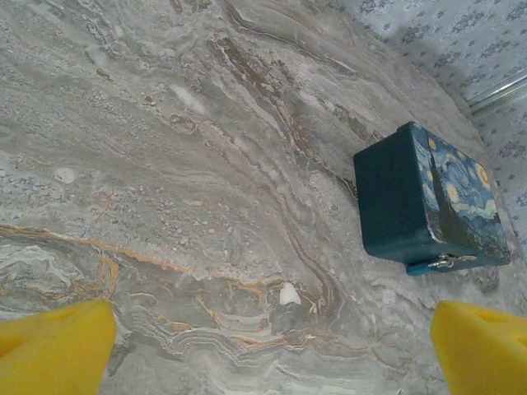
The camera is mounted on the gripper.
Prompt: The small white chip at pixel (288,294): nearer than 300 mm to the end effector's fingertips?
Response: yes

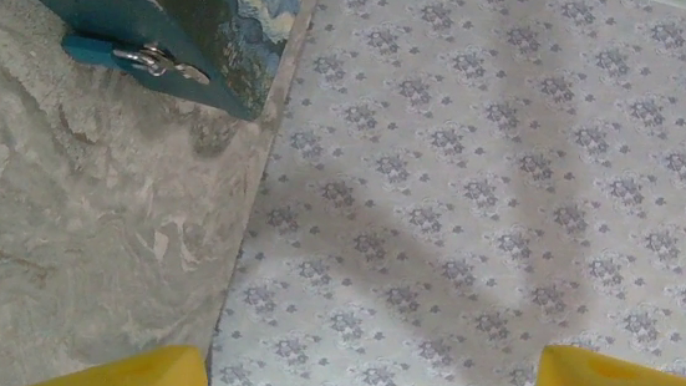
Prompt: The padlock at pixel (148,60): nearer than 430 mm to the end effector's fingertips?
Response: yes

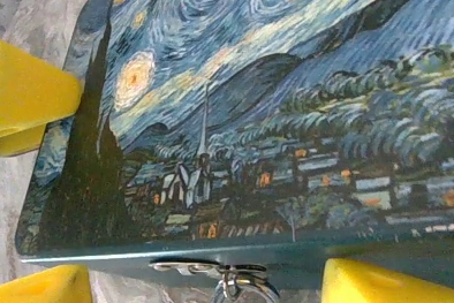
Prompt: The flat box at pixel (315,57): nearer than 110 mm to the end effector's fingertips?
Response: yes

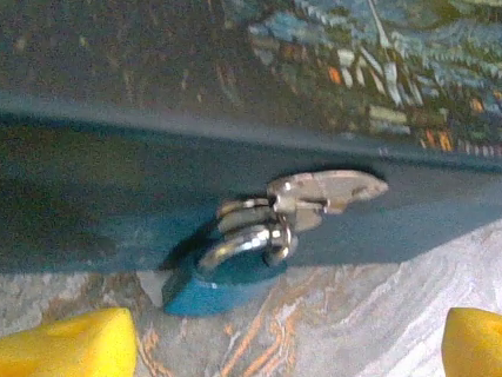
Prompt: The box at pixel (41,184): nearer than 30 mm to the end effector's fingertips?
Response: no

